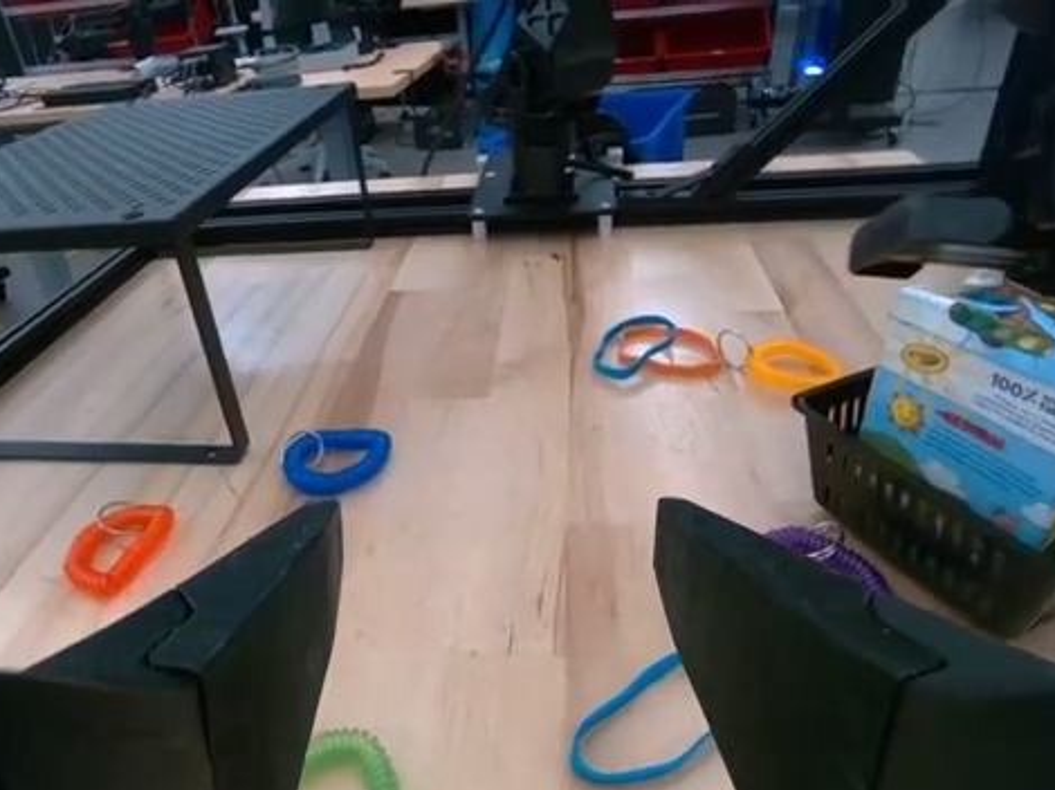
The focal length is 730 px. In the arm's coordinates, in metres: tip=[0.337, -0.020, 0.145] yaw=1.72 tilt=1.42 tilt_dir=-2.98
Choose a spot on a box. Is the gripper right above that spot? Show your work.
Box: at (1006, 405)
Spot straight below the gripper: below the picture
Offset right in the picture ≈ 0.165 m
Offset up in the picture ≈ 0.114 m
Picture right, in the arm's axes = (cos(yaw), sin(yaw)) = (cos(1.72), sin(1.72)) = (-0.149, 0.989)
Picture up, in the arm's axes = (-sin(yaw), cos(yaw)) = (-0.989, -0.149)
Move = offset right × picture right + offset up × picture up = 0.165 × (-0.149, 0.989) + 0.114 × (-0.989, -0.149) = (-0.137, 0.146) m
New position = tip + move = (0.337, -0.020) + (-0.137, 0.146) = (0.200, 0.126) m
Length of the move = √((-0.137)² + 0.146²) = 0.200 m
Lined up (within 0.02 m)? 0.200 ≥ 0.02, so no
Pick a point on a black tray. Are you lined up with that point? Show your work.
Black tray: at (1002, 582)
Spot straight below the gripper: below the picture
Offset right in the picture ≈ 0.167 m
Offset up in the picture ≈ 0.098 m
Picture right, in the arm's axes = (cos(yaw), sin(yaw)) = (cos(1.72), sin(1.72)) = (-0.149, 0.989)
Picture up, in the arm's axes = (-sin(yaw), cos(yaw)) = (-0.989, -0.149)
Move = offset right × picture right + offset up × picture up = 0.167 × (-0.149, 0.989) + 0.098 × (-0.989, -0.149) = (-0.122, 0.151) m
New position = tip + move = (0.337, -0.020) + (-0.122, 0.151) = (0.215, 0.131) m
Length of the move = √((-0.122)² + 0.151²) = 0.194 m
Lined up (within 0.02 m)? 0.194 ≥ 0.02, so no
